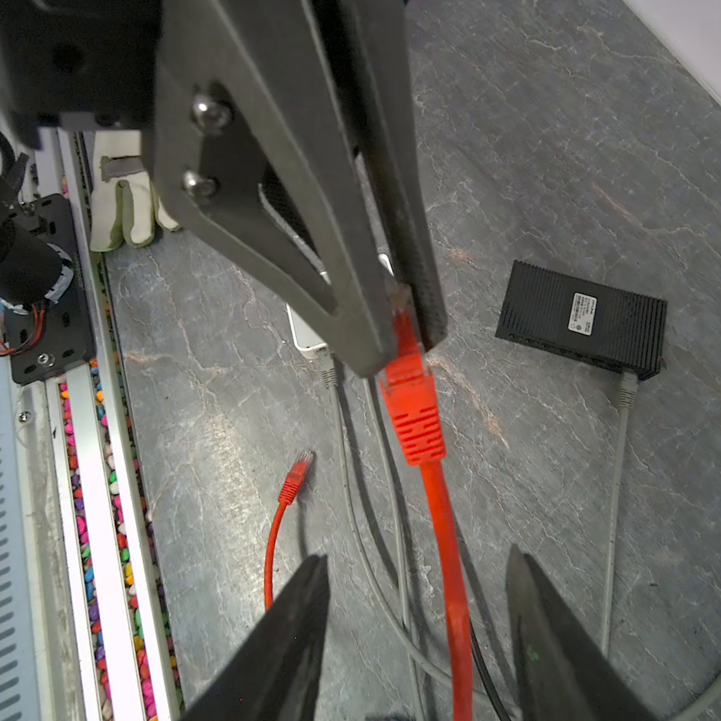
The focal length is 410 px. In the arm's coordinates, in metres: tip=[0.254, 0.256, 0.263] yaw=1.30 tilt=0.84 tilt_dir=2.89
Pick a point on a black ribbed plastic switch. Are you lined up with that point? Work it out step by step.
Black ribbed plastic switch: at (569, 316)
Where the gripper would land, going straight down: (419, 533)
Error right in the image ≈ 0.135 m
Error up in the image ≈ 0.167 m
Image right, in the arm's axes = (cos(yaw), sin(yaw)) = (cos(1.30), sin(1.30)) = (0.267, 0.964)
Image up, in the arm's axes = (-sin(yaw), cos(yaw)) = (-0.964, 0.267)
Move = error right × image right + error up × image up = 0.135 × (0.267, 0.964) + 0.167 × (-0.964, 0.267) = (-0.125, 0.175) m
Target = tip + move = (0.254, 0.256) + (-0.125, 0.175) = (0.129, 0.431) m
Length of the move = √((-0.125)² + 0.175²) = 0.215 m
Lined up (within 0.02 m)? 0.215 ≥ 0.02, so no
